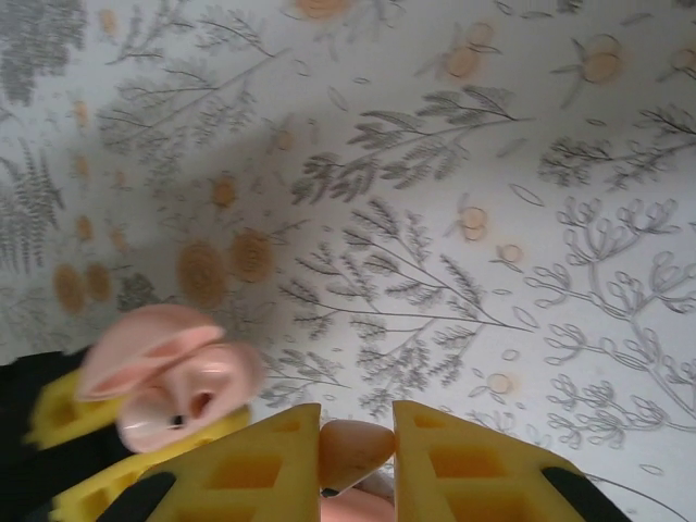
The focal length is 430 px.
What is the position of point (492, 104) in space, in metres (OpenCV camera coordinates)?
(0.053, -0.059, 0.160)

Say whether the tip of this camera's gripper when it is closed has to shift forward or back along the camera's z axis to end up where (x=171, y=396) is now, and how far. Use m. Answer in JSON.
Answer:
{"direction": "forward", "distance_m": 0.037}

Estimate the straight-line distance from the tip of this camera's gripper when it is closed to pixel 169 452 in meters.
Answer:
0.079

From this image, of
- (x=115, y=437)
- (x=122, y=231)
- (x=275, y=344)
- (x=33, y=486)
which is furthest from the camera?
(x=122, y=231)

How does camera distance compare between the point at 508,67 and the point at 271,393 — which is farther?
the point at 271,393

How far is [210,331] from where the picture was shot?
0.418 feet

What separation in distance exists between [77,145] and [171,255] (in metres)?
0.111

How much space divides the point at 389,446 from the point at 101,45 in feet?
0.960

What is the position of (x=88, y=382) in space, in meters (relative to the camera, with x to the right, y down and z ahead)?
(-0.077, 0.036, 0.123)

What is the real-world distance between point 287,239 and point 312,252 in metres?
0.016

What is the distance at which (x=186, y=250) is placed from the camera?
0.253 meters

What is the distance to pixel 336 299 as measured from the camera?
0.681 ft

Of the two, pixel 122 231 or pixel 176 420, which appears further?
pixel 122 231

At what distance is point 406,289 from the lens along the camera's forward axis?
7.45 inches

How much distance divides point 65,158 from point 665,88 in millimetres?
344

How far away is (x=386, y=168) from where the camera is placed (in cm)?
18.5

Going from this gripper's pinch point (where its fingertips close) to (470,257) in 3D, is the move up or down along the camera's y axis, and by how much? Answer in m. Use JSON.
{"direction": "up", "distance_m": 0.037}

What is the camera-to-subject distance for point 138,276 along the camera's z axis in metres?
0.279

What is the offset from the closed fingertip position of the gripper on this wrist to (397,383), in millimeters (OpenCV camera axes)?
(20, 22, 106)

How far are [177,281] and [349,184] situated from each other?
0.134 meters

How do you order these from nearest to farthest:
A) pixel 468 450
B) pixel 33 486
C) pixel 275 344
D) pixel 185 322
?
pixel 468 450
pixel 185 322
pixel 33 486
pixel 275 344

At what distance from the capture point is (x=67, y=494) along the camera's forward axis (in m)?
0.133

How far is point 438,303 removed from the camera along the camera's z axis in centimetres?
18.3

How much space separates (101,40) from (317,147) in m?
0.172

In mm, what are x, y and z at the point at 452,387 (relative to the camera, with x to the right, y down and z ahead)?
(45, 56, 186)

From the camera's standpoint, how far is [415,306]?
0.188 metres

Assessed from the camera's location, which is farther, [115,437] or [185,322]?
[115,437]
